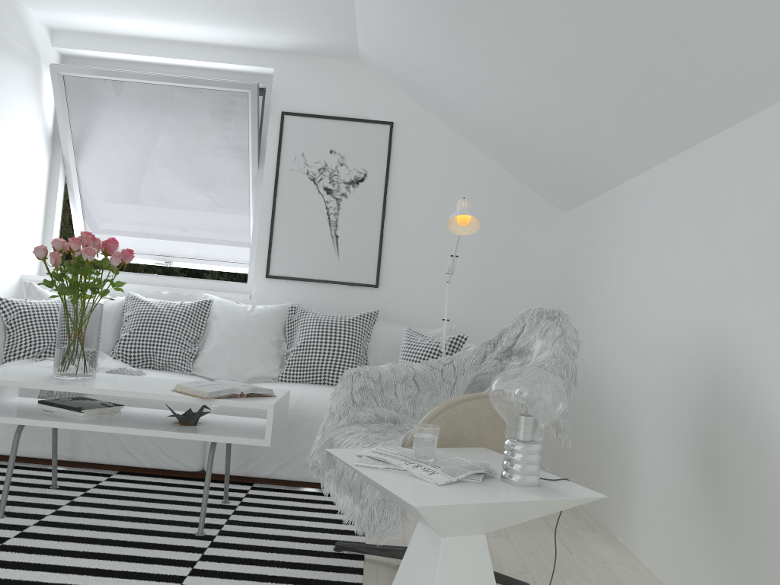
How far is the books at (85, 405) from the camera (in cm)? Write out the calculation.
Endpoints: (38, 405), (123, 405)
Physical size ~ 34.5 cm
Size in the image = 123 - 38 = 85 px
Focal length ~ 680 px
Depth = focal length * physical size / size in the image = 680 * 34.5 / 85 = 276.0 cm
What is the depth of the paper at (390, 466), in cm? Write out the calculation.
Endpoints: (354, 463), (481, 481)
Physical size ~ 32.2 cm
Size in the image = sqrt((481 - 354)**2 + (481 - 463)**2) = 128 px
Depth = focal length * physical size / size in the image = 680 * 32.2 / 128 = 171.1 cm
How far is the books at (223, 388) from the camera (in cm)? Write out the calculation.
Endpoints: (172, 390), (267, 388)
Physical size ~ 37.9 cm
Size in the image = sqrt((267 - 172)**2 + (390 - 388)**2) = 95 px
Depth = focal length * physical size / size in the image = 680 * 37.9 / 95 = 271.3 cm
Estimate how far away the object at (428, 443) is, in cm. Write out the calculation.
Endpoints: (426, 423), (426, 462)
Physical size ~ 9.9 cm
Size in the image = 462 - 423 = 39 px
Depth = focal length * physical size / size in the image = 680 * 9.9 / 39 = 172.6 cm
